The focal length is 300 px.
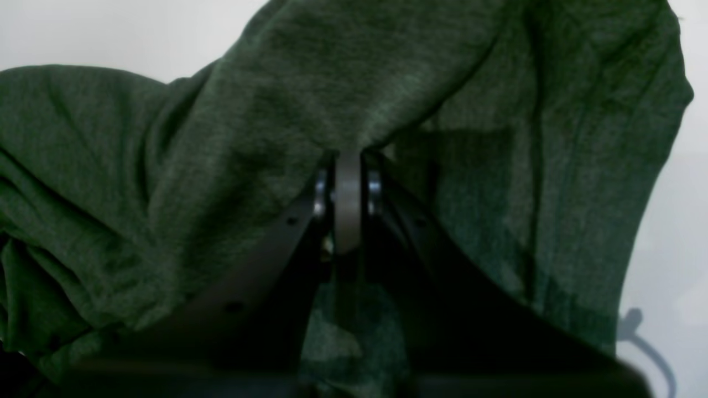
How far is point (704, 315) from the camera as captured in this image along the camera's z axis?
113mm

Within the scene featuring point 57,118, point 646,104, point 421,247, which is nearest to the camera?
point 421,247

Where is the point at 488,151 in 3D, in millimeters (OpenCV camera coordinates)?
(48, -17, 108)

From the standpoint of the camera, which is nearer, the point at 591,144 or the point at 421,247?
the point at 421,247

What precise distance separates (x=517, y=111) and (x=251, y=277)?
99mm

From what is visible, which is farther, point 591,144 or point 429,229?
point 591,144

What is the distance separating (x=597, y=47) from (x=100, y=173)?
8.07 inches

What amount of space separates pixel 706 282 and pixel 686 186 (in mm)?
40

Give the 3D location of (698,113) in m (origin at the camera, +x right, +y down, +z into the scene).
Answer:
(0.110, -0.028, 0.095)

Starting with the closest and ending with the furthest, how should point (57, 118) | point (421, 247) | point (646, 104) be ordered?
point (421, 247), point (646, 104), point (57, 118)

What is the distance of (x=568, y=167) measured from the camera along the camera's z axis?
0.355ft

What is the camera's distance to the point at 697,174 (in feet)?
0.328

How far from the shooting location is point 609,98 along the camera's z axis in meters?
0.099

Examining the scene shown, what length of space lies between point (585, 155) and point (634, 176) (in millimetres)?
18

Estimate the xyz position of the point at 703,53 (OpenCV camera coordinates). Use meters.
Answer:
(0.106, -0.045, 0.090)

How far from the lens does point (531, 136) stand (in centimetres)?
10.6

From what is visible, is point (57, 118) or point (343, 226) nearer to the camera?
point (343, 226)

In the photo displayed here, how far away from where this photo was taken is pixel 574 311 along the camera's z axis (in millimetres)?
123

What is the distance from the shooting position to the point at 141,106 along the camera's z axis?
0.132 metres

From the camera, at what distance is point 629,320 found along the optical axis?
4.73 inches

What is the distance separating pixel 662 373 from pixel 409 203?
138mm

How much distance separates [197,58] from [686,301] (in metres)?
0.217

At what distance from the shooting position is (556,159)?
108 mm
